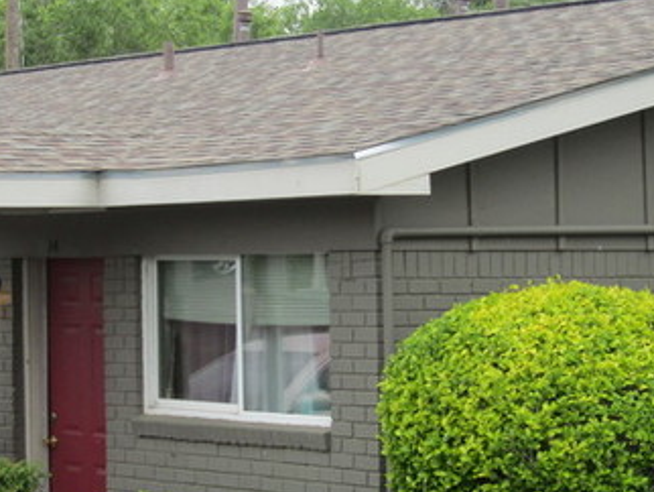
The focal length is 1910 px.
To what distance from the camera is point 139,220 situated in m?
11.7

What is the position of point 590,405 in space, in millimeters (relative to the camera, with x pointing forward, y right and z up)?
(8987, 1231, -746)

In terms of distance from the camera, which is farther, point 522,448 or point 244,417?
point 244,417

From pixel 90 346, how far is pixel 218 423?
1.59 metres

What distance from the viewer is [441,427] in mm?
9196

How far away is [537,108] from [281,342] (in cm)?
203

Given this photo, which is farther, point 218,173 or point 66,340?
point 66,340

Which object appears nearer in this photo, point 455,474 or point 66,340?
point 455,474

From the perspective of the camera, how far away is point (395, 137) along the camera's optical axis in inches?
385

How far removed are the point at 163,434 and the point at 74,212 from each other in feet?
5.39

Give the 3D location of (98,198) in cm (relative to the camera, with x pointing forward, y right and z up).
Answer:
(1103, -132, 28)

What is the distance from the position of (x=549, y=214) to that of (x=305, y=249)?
138cm

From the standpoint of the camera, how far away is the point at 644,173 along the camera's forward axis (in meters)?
11.1

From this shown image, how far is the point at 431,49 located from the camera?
13.3 meters

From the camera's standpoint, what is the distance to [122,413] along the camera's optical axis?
11.9 meters

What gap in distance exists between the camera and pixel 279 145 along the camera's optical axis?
10526 mm

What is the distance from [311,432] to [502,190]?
1700 mm

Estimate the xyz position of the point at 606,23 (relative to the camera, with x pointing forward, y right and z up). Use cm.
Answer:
(1274, 185, 147)

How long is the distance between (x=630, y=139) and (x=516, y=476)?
2794mm

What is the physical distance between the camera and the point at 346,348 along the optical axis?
10.3m

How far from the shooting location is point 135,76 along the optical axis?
1596 cm
